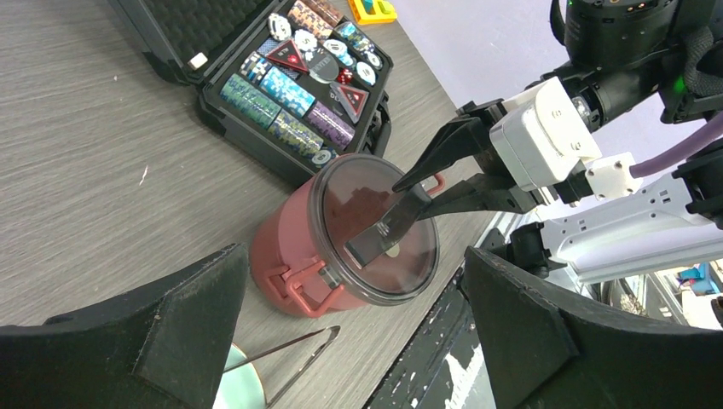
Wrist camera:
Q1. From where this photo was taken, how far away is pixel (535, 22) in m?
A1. 0.723

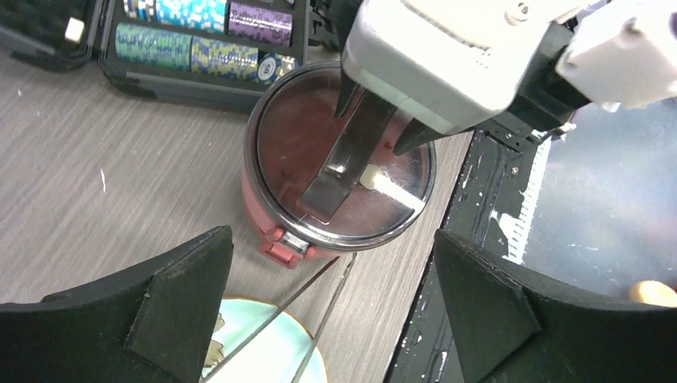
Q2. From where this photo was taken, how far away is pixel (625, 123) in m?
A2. 0.614

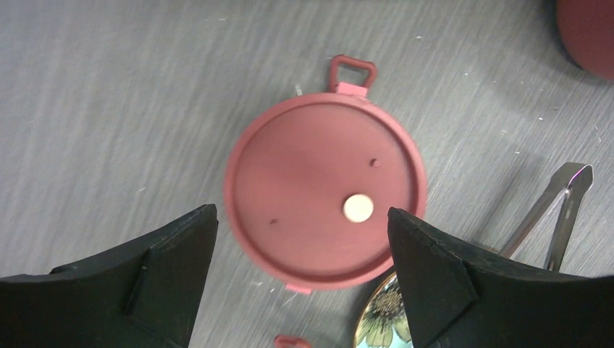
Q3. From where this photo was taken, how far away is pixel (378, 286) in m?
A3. 0.287

